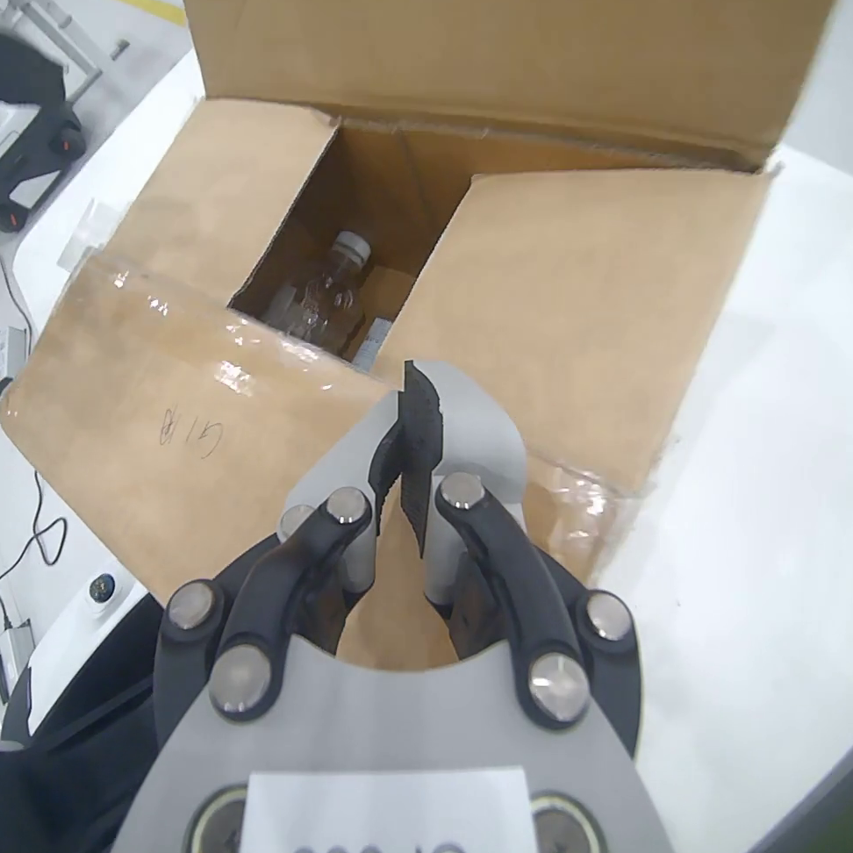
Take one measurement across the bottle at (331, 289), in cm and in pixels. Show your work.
Real span ≈ 5.2 cm
Edges: (297, 271), (360, 305)
Span in the image = √((360 - 297)² + (305 - 271)²) = 72 px
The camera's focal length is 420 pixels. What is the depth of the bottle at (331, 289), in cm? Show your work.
Distance from the camera = focal length × real span / span in the image = 420 × 5.2 / 72 = 30.3 cm
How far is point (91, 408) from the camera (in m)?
0.204
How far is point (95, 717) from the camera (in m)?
0.633
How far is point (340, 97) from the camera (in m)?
0.216
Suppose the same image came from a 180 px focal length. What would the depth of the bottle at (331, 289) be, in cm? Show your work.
Distance from the camera = focal length × real span / span in the image = 180 × 5.2 / 72 = 13.0 cm
